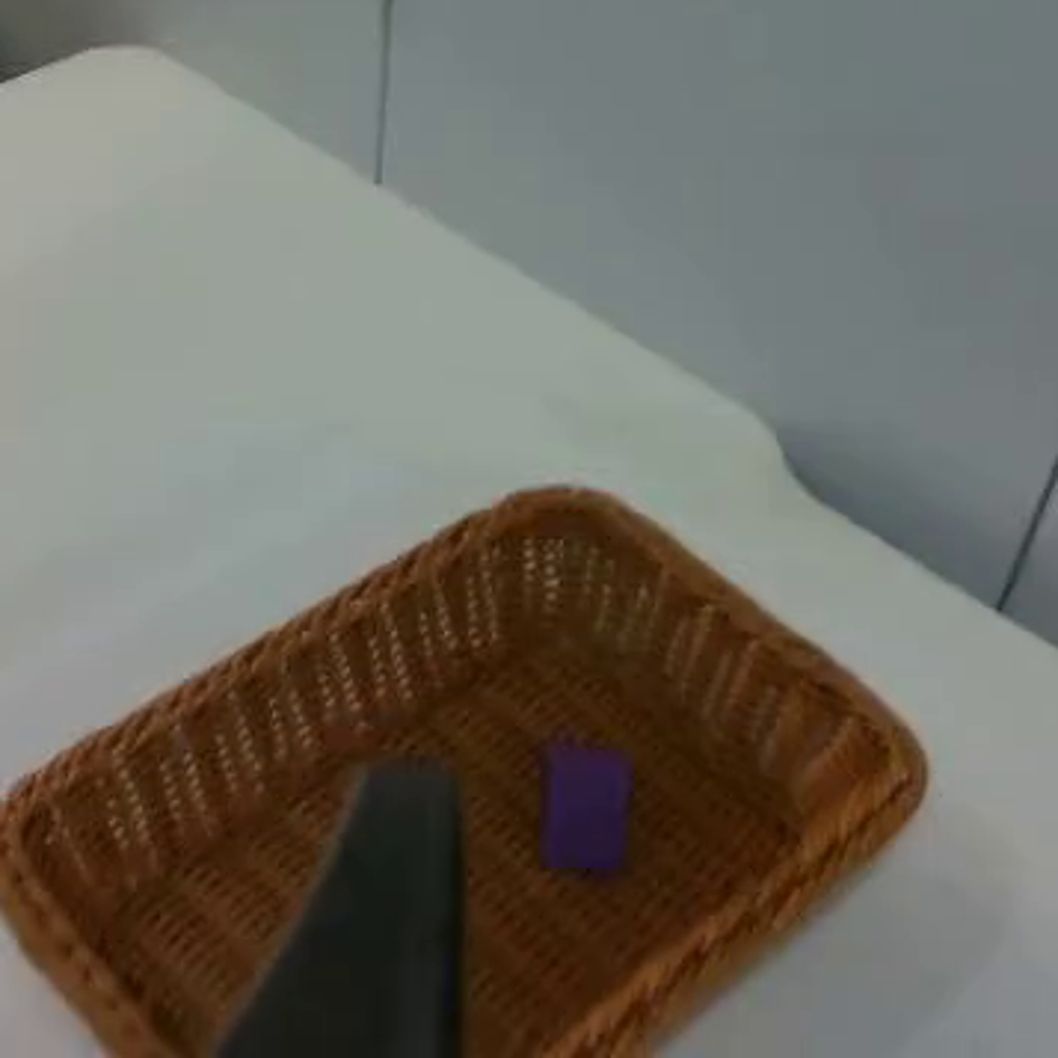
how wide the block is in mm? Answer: Approximately 31 mm.
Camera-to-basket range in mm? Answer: That's 645 mm.
